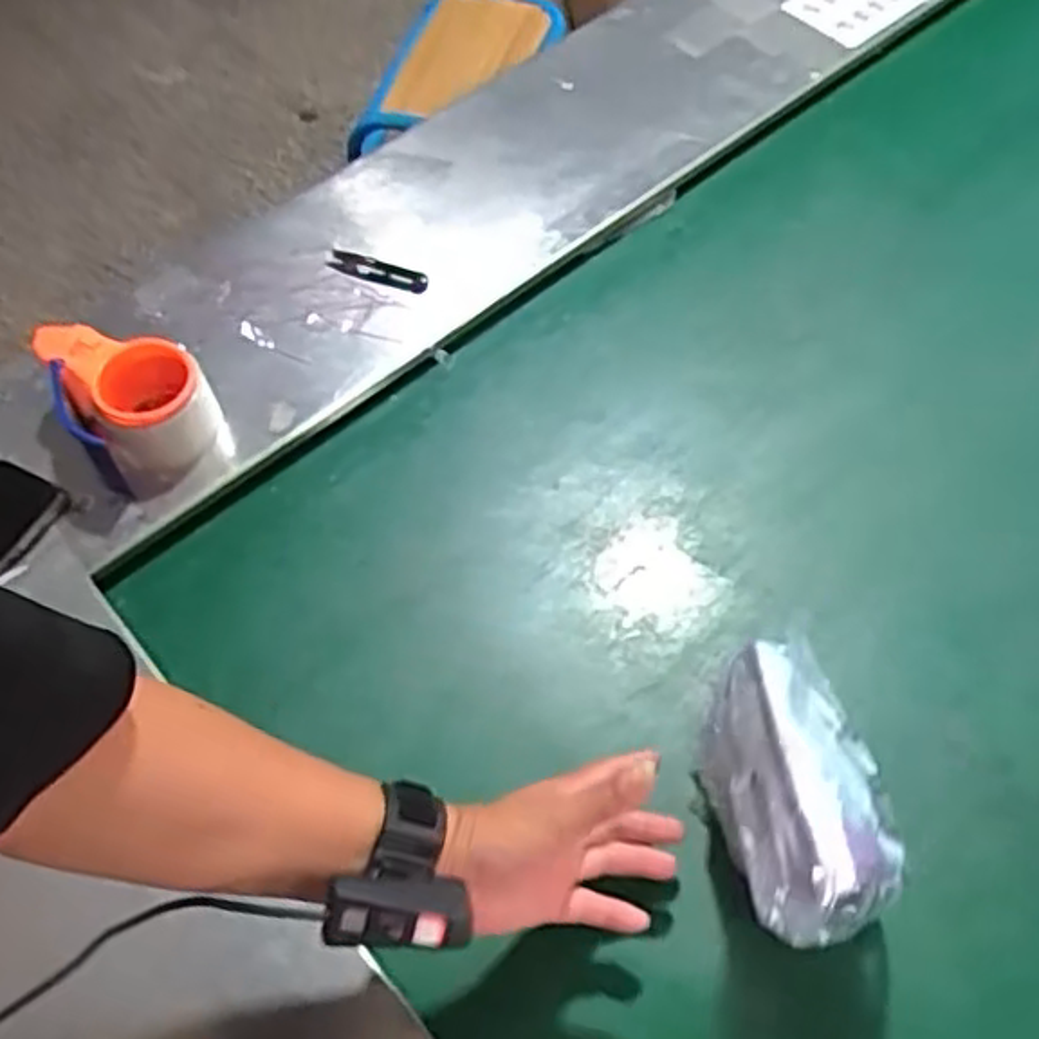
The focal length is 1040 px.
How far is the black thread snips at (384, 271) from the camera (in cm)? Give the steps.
Opposite edges: (330, 259), (428, 286)
Actual span ≈ 9.4 cm
Span in pixels = √((428 - 330)² + (286 - 259)²) = 102 px
Depth = focal length · actual span / span in pixels = 1040 · 9.4 / 102 = 95.8 cm
